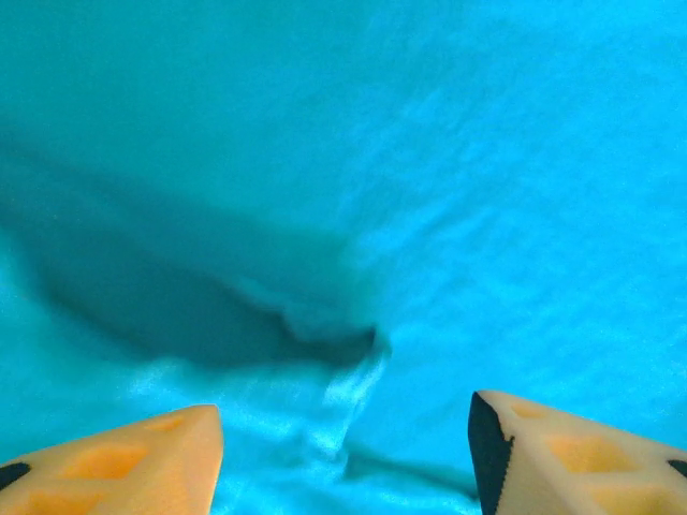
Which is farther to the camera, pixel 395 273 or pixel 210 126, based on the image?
pixel 395 273

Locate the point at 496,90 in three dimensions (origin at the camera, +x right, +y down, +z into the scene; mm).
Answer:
(61, -65, 162)

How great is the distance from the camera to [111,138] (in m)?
0.128

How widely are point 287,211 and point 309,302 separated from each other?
3.7cm

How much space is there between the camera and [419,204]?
16.7cm

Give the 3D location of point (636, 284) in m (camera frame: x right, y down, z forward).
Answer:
(0.160, 0.014, 0.224)

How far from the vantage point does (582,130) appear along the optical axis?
0.181m

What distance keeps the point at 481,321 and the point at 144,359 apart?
0.475 ft

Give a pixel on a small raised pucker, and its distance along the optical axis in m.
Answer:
(349, 358), 0.179 m

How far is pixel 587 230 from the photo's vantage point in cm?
20.1

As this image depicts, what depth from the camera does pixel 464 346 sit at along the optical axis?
0.652ft

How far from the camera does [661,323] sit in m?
0.242

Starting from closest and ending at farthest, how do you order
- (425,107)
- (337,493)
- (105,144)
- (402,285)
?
(105,144), (425,107), (402,285), (337,493)

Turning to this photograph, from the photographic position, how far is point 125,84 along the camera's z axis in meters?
0.125

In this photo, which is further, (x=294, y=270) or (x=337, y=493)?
(x=337, y=493)

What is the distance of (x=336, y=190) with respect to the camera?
0.508 ft
